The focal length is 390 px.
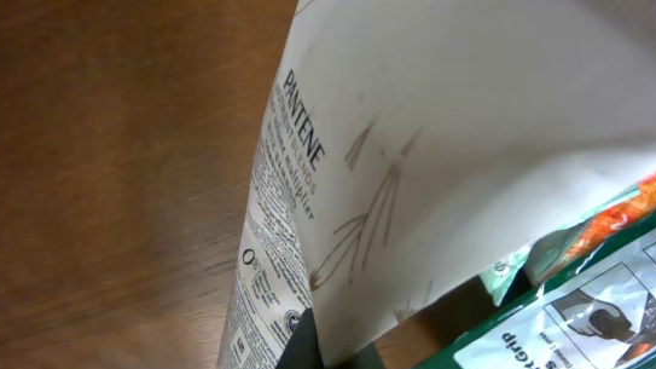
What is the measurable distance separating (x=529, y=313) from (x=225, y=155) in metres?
0.168

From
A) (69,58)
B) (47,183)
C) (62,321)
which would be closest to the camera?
(69,58)

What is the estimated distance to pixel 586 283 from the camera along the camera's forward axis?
0.170 meters

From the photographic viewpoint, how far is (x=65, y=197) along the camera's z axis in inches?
8.88

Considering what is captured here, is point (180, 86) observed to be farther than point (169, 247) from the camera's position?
No

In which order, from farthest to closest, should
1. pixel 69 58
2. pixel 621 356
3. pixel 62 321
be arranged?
pixel 62 321 → pixel 69 58 → pixel 621 356

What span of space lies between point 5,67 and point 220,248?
0.478 feet

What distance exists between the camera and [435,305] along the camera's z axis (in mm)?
219

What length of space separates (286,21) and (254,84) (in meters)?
0.033

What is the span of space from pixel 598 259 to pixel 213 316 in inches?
8.17

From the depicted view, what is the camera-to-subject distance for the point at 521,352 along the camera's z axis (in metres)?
0.183

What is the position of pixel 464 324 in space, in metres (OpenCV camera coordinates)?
(0.078, 0.080, 0.220)

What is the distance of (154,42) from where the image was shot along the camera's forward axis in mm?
193

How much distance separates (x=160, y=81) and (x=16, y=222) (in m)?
0.131

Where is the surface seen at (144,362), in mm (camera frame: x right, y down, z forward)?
(-121, 117, 258)

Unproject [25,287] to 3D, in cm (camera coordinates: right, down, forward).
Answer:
(-19.2, 6.5, 24.9)

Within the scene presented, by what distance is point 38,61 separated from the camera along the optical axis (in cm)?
20.3

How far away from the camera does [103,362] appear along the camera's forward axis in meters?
0.262

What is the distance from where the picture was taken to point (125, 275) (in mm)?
238

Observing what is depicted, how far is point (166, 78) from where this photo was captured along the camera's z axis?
0.649 feet

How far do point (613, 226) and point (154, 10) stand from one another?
0.763 feet

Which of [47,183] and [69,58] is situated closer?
[69,58]

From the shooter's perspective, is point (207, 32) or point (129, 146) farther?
point (129, 146)
